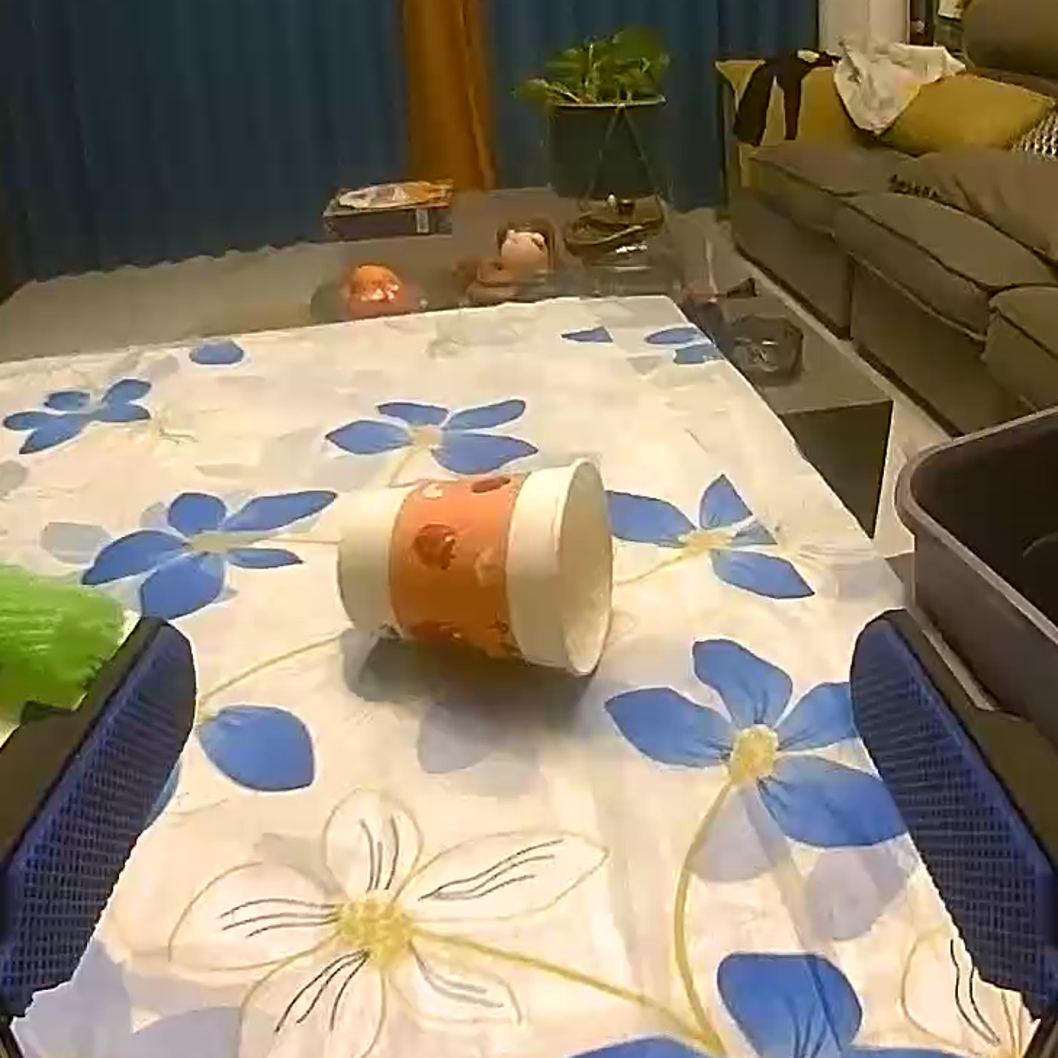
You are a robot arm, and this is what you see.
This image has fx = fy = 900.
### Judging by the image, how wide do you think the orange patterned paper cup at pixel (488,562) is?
Roughly 5.7 cm.

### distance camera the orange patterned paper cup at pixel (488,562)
Approximately 27.4 cm.

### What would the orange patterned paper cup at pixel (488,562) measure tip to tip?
9.2 cm end to end.

